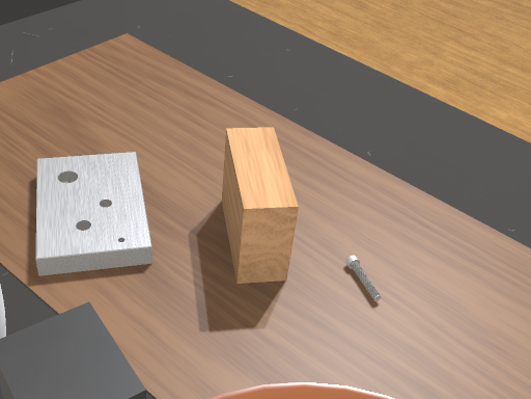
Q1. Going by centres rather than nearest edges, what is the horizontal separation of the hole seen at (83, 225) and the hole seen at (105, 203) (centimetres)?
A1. 2.3

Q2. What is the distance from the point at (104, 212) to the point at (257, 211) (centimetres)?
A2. 10.8

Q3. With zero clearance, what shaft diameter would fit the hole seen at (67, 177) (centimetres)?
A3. 1.3

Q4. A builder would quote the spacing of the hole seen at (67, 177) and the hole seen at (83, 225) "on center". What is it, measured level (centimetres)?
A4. 4.8

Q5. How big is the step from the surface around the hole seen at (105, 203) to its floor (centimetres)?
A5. 0.6

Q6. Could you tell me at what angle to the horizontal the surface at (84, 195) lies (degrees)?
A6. 0

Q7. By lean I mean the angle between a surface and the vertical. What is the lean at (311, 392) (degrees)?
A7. 68

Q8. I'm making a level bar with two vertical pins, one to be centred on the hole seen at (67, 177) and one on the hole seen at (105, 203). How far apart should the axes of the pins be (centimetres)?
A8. 3.7

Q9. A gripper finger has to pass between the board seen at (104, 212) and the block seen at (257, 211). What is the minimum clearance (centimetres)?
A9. 4.8

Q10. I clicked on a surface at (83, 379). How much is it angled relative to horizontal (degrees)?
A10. 0

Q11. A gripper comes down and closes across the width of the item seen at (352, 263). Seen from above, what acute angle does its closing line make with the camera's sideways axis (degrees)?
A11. 27

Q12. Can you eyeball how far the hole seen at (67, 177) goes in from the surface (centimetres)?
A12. 0.7

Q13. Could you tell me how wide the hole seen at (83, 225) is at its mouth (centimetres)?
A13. 0.9

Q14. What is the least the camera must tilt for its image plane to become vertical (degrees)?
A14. 40

